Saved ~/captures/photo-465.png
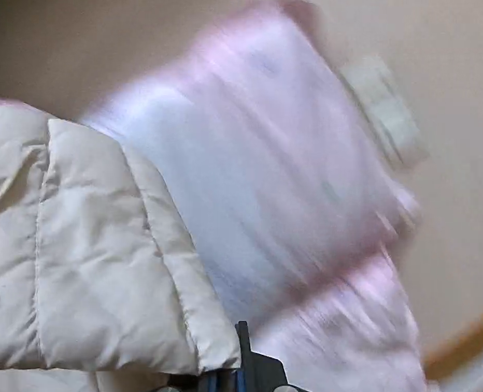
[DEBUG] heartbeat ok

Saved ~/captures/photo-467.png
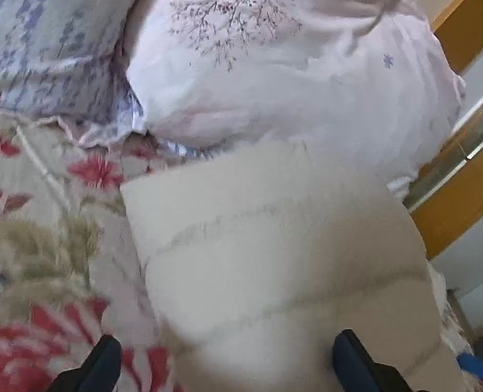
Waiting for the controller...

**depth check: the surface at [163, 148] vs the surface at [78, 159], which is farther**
the surface at [163, 148]

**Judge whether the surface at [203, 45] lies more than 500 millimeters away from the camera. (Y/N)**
N

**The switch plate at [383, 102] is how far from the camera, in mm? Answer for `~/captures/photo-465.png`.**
503 millimeters

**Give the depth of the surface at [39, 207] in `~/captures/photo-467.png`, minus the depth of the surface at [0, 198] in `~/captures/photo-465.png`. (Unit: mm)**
88 millimeters

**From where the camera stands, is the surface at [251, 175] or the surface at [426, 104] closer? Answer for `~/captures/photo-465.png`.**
the surface at [251, 175]

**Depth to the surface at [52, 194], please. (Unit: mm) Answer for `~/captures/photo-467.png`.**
186 millimeters

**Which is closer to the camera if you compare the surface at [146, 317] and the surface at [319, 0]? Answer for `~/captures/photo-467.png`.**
the surface at [146, 317]

